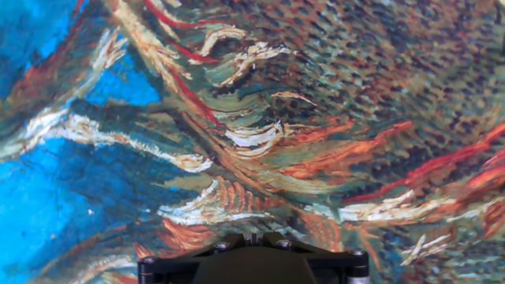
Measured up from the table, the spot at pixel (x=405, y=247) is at 0.0 centimeters.
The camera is 27.7 centimeters above the table.
